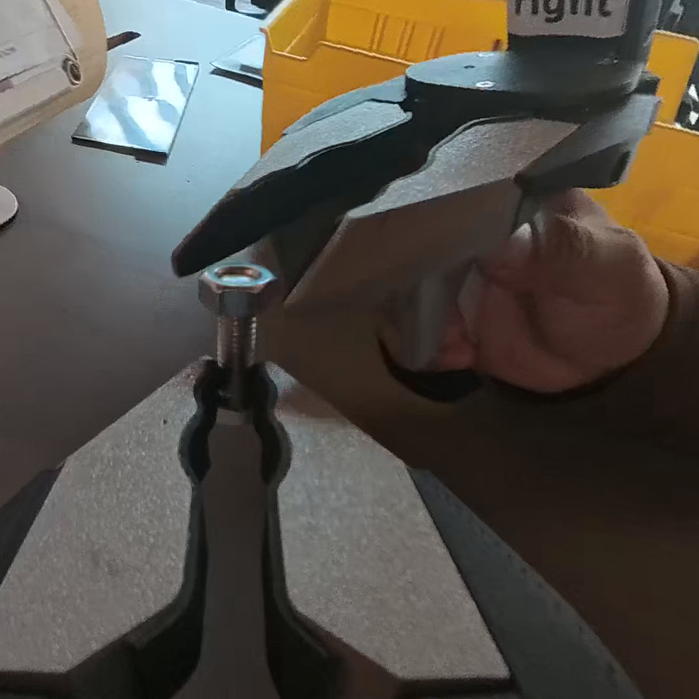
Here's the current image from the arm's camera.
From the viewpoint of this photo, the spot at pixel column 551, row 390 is 0.26 metres away.
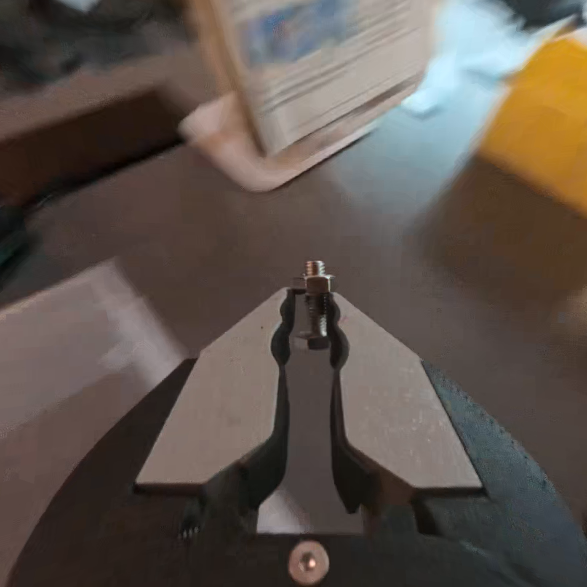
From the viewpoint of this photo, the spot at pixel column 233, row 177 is 0.43 metres away.
